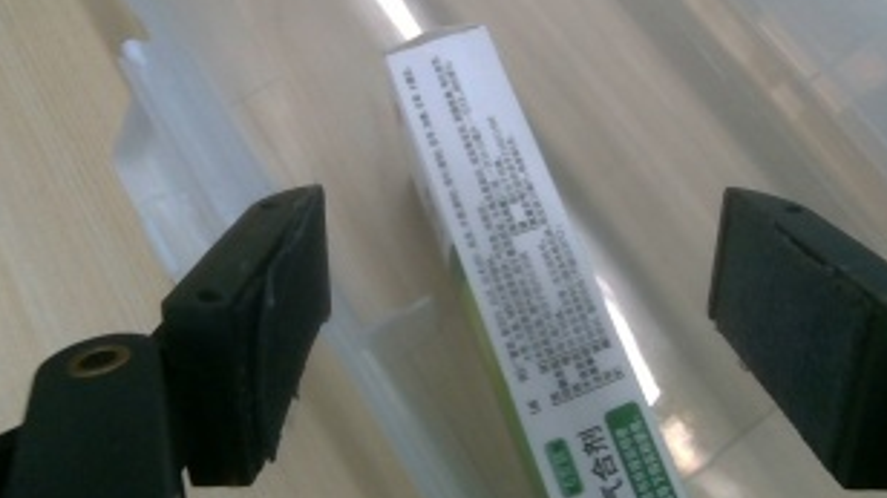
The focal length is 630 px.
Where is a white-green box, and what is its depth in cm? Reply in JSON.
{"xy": [583, 418], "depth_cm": 12.9}
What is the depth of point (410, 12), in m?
0.267
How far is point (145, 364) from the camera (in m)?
0.064
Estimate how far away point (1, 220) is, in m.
0.238
